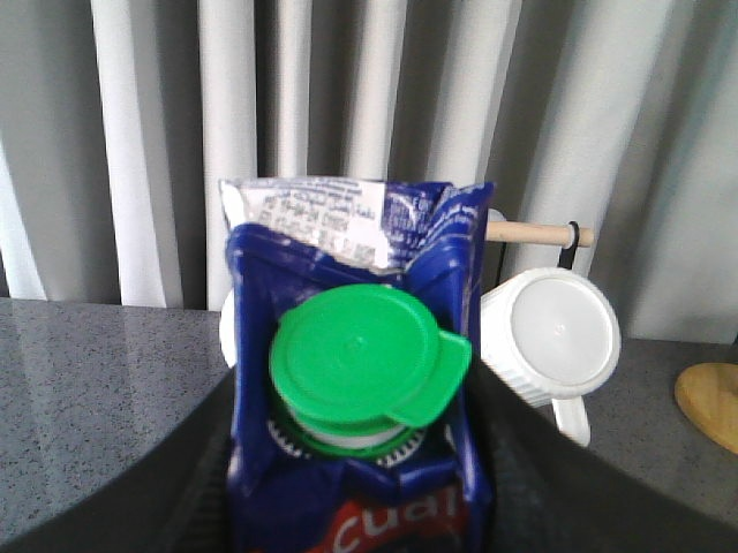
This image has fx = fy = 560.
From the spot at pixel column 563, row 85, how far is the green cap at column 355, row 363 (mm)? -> Approx. 476 mm.
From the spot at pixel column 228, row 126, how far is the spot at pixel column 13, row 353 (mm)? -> Approx. 268 mm.
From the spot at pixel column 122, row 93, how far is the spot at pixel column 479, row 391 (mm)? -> Approx. 452 mm.
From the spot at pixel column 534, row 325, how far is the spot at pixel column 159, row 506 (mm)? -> Approx. 281 mm.
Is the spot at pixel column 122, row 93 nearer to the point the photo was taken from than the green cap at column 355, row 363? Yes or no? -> No.
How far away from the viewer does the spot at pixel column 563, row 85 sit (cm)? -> Approx. 50.1 cm.
